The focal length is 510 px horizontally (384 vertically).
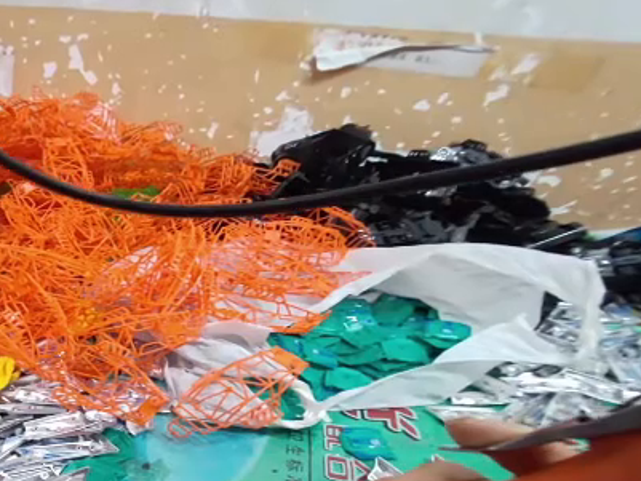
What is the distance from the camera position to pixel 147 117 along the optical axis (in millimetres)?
864

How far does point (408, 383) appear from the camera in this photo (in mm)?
494

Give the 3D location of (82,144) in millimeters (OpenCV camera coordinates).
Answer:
(-308, -181, 701)

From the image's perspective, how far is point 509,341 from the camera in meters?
0.542

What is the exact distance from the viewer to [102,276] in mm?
476

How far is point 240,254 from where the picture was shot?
0.565 meters

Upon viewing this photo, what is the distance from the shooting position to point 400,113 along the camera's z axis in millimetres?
915

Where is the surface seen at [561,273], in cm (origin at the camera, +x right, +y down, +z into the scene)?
(19.6, 4.9, 56.4)

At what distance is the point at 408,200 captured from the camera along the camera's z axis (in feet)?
2.686

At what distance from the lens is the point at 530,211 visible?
33.50 inches

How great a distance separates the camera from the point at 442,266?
1.993 feet

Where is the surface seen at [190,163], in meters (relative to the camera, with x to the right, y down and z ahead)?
(-0.180, -0.144, 0.772)

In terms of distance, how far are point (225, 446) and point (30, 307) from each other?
240 mm

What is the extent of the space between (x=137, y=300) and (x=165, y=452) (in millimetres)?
186
